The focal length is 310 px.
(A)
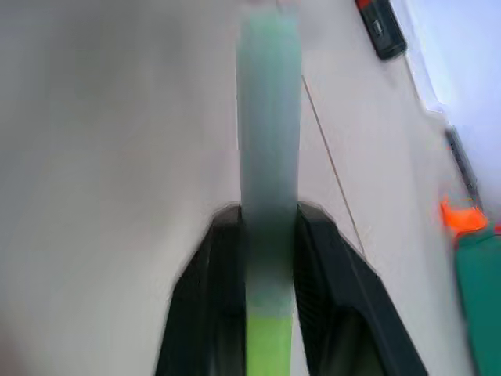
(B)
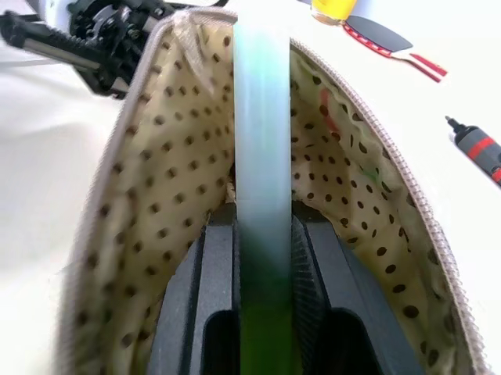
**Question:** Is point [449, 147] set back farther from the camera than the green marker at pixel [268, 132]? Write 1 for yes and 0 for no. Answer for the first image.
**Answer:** 1

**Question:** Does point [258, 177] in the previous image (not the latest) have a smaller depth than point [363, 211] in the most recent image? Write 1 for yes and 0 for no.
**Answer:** 1

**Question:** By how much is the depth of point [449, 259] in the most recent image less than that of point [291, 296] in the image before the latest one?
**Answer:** 1.0 inches.

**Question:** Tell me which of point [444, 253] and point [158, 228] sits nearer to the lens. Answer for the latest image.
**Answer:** Point [444, 253].

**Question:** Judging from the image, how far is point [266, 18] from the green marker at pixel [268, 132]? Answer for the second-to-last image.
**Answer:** 1.1 inches.

